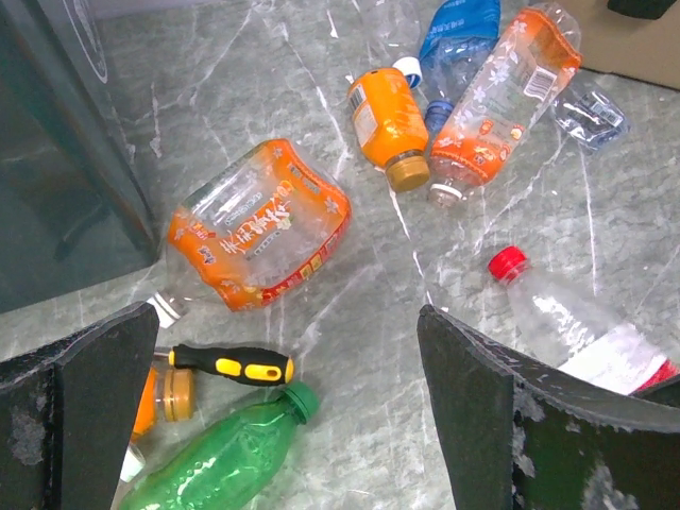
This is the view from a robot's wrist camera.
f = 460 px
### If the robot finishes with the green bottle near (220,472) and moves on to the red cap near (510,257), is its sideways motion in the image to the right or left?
Right.

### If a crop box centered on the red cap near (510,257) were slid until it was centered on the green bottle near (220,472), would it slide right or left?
Left.

